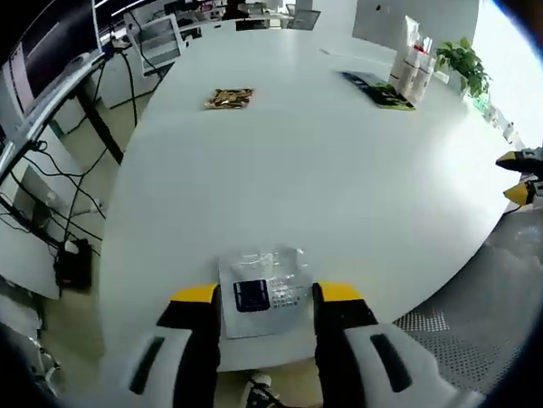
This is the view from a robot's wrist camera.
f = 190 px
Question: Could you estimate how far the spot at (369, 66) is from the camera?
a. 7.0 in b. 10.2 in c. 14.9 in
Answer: c.

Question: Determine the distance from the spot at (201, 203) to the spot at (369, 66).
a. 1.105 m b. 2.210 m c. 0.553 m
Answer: c.

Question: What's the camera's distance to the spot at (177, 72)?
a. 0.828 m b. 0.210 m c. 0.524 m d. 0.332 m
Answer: d.

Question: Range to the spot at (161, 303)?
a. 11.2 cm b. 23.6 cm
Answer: a.

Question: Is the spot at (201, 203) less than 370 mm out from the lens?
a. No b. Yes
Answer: b.

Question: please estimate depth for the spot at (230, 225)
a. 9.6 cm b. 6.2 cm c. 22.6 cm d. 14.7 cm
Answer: d.

